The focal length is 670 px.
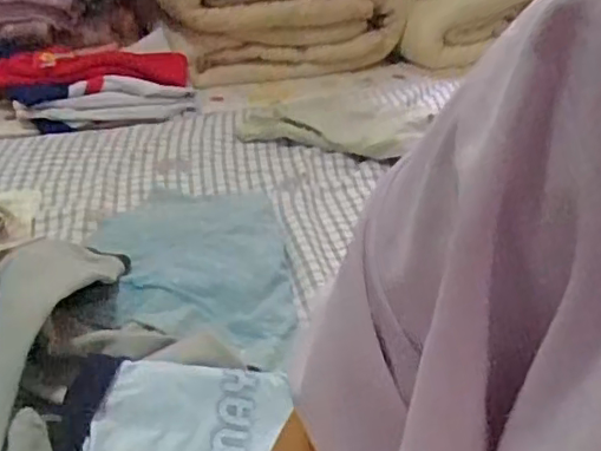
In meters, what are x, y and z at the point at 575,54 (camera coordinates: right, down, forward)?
(0.072, -0.045, 0.180)

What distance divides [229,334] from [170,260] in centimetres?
12.6

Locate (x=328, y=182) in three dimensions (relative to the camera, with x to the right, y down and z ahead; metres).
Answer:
(0.042, -0.064, 1.006)

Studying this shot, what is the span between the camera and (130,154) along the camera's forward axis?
109.5 cm

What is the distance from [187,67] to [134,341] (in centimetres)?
78.9

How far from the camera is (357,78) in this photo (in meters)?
1.412

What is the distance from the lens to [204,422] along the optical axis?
53.0 cm

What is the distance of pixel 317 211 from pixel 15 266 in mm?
396

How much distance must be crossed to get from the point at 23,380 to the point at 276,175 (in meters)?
0.517

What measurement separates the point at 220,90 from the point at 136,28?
32.9 centimetres

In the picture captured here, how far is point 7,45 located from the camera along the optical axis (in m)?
1.457

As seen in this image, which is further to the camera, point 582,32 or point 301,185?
point 301,185

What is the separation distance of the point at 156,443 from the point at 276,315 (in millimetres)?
236

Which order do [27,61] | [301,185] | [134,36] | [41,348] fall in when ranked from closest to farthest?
[41,348], [301,185], [27,61], [134,36]

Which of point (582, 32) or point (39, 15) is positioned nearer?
point (582, 32)

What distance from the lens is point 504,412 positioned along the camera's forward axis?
0.220 m

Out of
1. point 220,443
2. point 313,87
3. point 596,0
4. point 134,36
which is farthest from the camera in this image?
point 134,36

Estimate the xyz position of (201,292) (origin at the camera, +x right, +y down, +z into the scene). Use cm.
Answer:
(-10.7, 7.2, 71.7)

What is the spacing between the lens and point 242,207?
891 millimetres

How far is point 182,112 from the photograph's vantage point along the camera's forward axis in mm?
1233

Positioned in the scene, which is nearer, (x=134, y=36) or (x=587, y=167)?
(x=587, y=167)

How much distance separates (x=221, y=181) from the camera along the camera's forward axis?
1003 mm

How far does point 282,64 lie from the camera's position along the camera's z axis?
4.685ft
